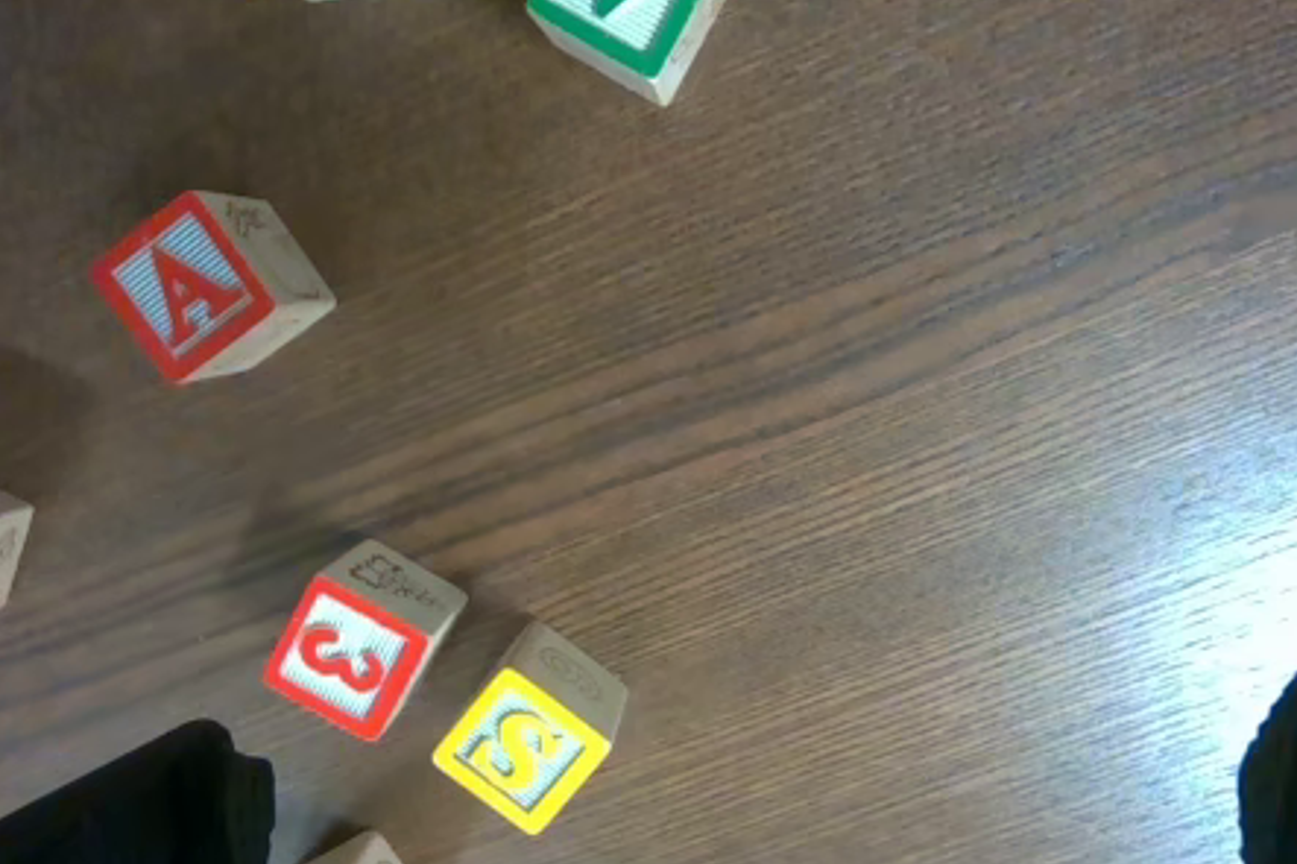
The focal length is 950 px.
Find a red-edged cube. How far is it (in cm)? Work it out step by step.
Position in the image: (379, 610)
Opposite edges: (318, 713), (406, 561)
Apparent size = √((406 − 318)² + (713 − 561)²) = 176 px
True size ≈ 3.9 cm
Distance = focal length × true size ÷ apparent size = 950 × 3.9 ÷ 176 = 21.1 cm
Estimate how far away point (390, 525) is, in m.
0.237
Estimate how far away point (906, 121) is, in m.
0.216
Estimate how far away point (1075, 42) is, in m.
0.212
